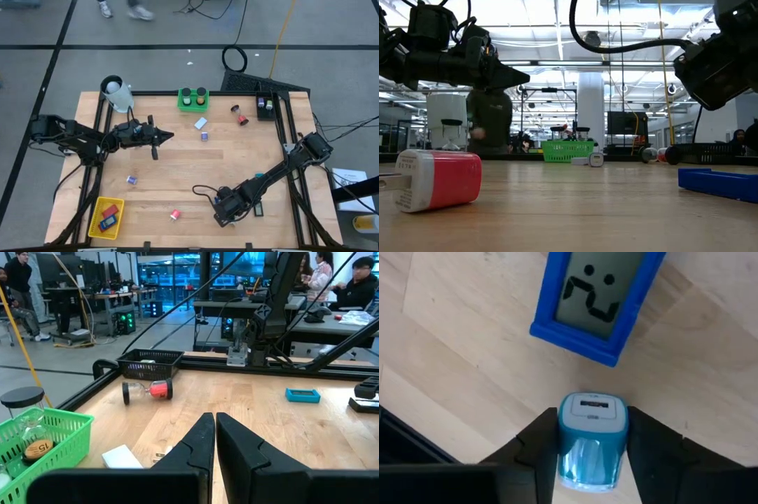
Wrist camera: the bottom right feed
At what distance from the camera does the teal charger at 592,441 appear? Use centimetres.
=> around 8.7 cm
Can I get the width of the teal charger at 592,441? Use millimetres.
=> around 25 mm
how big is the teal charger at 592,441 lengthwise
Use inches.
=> around 1.6 in
